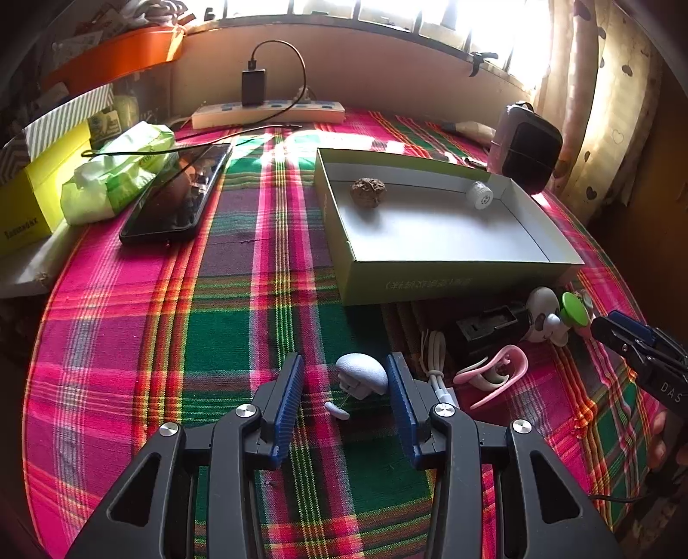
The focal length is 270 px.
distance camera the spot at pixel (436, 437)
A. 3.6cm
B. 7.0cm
B. 7.0cm

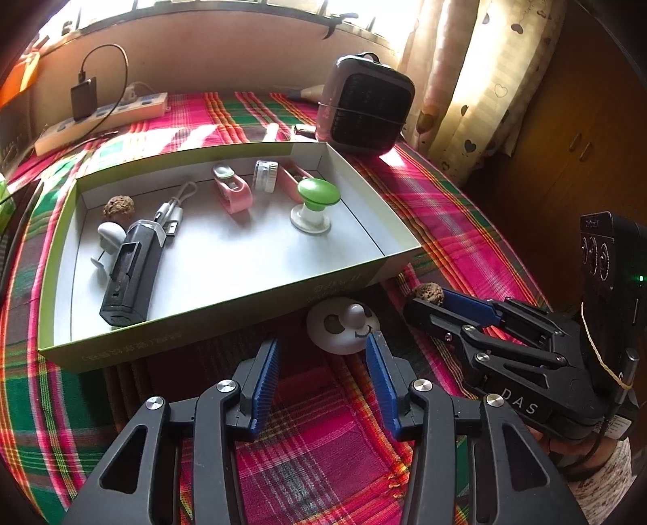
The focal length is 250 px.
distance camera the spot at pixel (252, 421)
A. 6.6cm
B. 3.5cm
A. 6.6cm

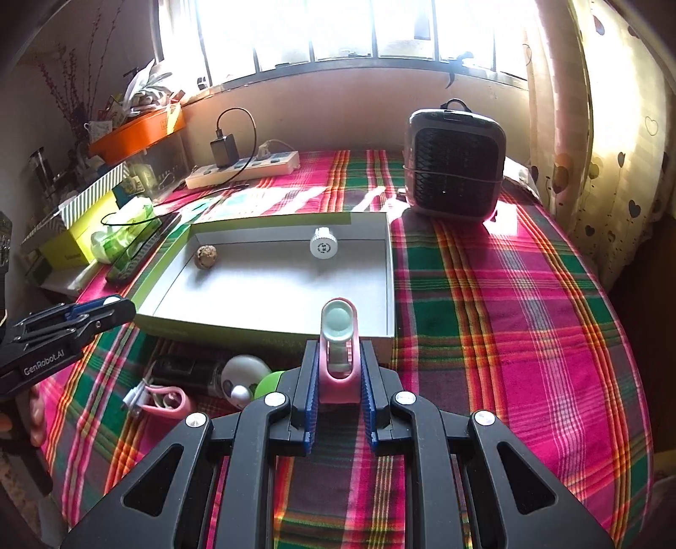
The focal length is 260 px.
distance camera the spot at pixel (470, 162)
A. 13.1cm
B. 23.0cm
B. 23.0cm

